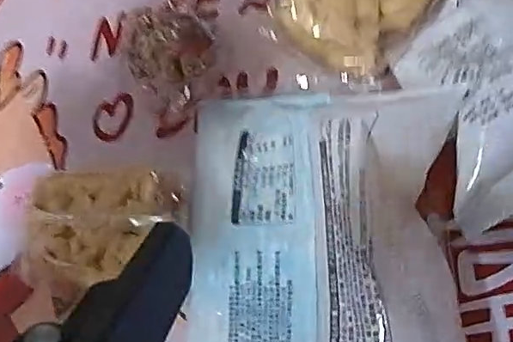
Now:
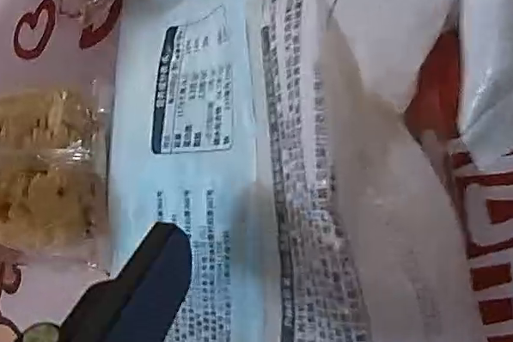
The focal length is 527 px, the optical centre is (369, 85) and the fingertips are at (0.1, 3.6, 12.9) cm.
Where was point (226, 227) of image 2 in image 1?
[289, 277]
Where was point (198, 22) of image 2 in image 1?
[266, 130]
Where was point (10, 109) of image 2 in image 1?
[104, 183]
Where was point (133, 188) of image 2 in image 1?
[215, 248]
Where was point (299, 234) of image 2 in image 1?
[345, 280]
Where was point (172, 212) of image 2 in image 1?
[247, 266]
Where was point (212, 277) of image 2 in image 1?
[277, 312]
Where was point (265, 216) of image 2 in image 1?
[320, 269]
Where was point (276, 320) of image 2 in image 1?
[325, 340]
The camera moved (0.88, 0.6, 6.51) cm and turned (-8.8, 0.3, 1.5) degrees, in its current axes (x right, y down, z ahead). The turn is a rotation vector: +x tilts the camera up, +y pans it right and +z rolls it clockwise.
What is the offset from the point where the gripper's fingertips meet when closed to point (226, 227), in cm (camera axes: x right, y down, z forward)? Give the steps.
In image 1: (289, 277)
Lens distortion: large, but it has little effect on this depth
Without the rotation = (289, 277) rotated by (8.8, -0.3, -1.5) degrees = (293, 192)
Disparity in x = 293 - 226 = 67 px
Pixels from centre = 293 - 369 = -76 px
Depth = (focal length * move right - pixels from centre * move ahead) / disparity = (527 * 0.88 - (-76) * 6.51) / 67 = (463.76 - (-494.76)) / 67 = 958.52 / 67 = 14.3 cm
Right of the camera ≈ -4.1 cm
Down from the camera ≈ 4.1 cm
Offset = (right, down, depth) - fingertips = (-4.1, 4.1, 14.3) - (0.1, 3.6, 12.9) = (-4.2, 0.5, 1.4) cm
Would closing now pinch that exact spot? maybe
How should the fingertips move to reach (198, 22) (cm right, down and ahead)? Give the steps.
In image 1: (266, 130)
Lens distortion: too large to triangulate
Depth by eye ≈ 16.0 cm
Right of the camera ≈ -5.4 cm
Down from the camera ≈ -2.0 cm
Offset = (right, down, depth) - fingertips = (-5.4, -2.0, 16.0) - (0.1, 3.6, 12.9) = (-5.5, -5.6, 3.1) cm
Would closing now pinch that exact spot? no
